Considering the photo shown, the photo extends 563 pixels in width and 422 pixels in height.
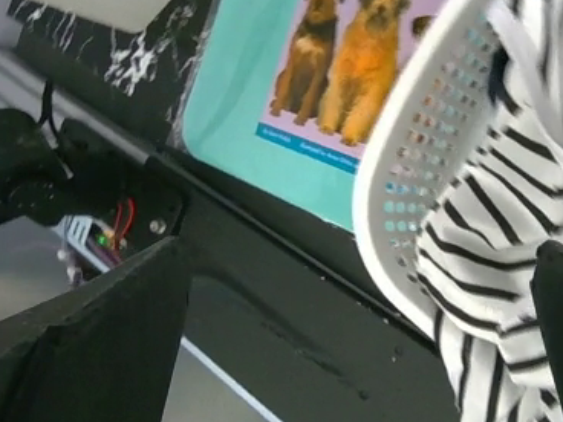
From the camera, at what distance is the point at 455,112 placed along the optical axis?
1.165ft

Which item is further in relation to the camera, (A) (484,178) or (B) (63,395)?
(A) (484,178)

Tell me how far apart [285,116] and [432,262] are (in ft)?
0.685

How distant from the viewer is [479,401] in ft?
1.005

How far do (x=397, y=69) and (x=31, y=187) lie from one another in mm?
301

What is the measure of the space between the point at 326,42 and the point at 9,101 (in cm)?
44.2

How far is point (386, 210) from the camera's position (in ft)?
1.196

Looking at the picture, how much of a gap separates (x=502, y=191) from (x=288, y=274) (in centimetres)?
23.1

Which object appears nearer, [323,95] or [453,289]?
[453,289]

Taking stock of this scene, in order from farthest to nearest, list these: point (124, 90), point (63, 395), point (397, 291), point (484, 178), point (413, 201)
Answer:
point (124, 90) → point (413, 201) → point (397, 291) → point (484, 178) → point (63, 395)

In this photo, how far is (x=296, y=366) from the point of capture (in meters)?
0.486

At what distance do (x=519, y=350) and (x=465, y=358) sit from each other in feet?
0.143

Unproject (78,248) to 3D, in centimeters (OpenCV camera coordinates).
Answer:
(-20.7, 3.8, 65.5)

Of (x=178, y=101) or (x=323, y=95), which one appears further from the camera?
(x=178, y=101)

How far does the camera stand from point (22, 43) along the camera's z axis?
29.04 inches

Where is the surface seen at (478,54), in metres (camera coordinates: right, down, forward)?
(0.115, -0.092, 0.337)

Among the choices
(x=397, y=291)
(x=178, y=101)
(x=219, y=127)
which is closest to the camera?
(x=397, y=291)

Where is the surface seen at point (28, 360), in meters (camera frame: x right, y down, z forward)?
(-0.033, 0.020, 0.085)

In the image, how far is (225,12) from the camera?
21.24 inches

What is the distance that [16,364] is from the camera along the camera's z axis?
0.083 meters

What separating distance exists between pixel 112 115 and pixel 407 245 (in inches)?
15.09

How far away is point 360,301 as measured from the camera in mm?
457

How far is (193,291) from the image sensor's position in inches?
21.82
